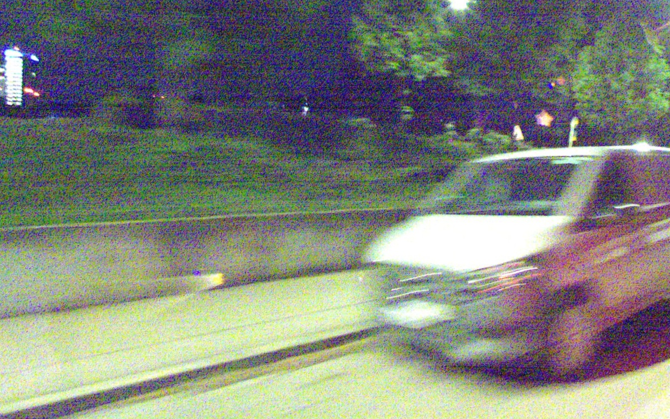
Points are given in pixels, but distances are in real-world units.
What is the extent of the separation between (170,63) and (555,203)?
5888 mm

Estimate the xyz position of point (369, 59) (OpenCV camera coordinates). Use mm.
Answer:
(1319, -5463, 20051)

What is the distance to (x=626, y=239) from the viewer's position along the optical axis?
4.70 m

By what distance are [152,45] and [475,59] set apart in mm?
8850

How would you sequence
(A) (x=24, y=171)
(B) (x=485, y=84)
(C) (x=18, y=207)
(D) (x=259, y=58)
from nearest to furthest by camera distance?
(C) (x=18, y=207) < (A) (x=24, y=171) < (D) (x=259, y=58) < (B) (x=485, y=84)

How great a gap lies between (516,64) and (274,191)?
347 inches

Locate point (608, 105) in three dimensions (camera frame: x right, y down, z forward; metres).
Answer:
(11.66, -4.23, 21.87)

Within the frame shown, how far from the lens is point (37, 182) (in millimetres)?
7130

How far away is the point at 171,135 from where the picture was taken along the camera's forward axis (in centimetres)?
860

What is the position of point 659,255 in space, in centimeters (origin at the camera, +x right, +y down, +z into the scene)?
(323, 44, 514)

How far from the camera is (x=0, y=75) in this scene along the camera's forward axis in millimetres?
9346

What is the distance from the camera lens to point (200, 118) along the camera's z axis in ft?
35.6

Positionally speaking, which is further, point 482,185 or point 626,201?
point 482,185

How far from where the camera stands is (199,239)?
23.3 ft

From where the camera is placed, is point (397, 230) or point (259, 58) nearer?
point (397, 230)

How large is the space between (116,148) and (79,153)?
508 mm

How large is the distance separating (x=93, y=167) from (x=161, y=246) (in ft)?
6.24

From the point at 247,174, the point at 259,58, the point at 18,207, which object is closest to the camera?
the point at 18,207

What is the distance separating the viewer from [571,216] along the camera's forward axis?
4.32m

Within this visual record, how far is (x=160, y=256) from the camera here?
686cm

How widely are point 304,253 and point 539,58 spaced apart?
12.3m

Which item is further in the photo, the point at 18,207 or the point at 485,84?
the point at 485,84

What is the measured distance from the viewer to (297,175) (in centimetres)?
959
